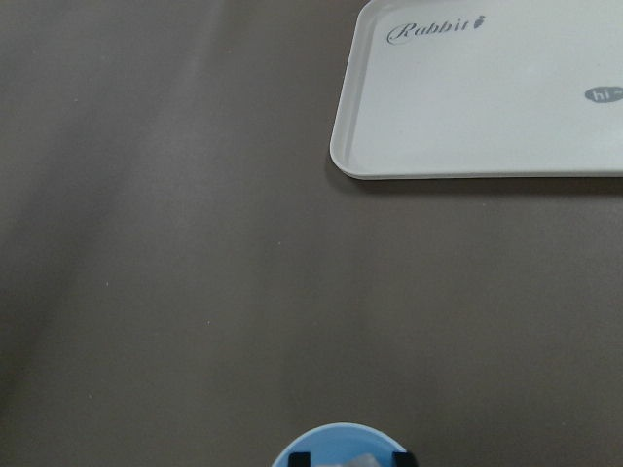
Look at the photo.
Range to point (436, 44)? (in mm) 406 millimeters
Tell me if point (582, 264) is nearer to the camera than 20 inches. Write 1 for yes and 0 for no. 1
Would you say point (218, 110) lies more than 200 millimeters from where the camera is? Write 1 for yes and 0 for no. 1
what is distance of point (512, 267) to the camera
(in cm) 29.0 centimeters
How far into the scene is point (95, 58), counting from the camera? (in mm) 571 millimeters
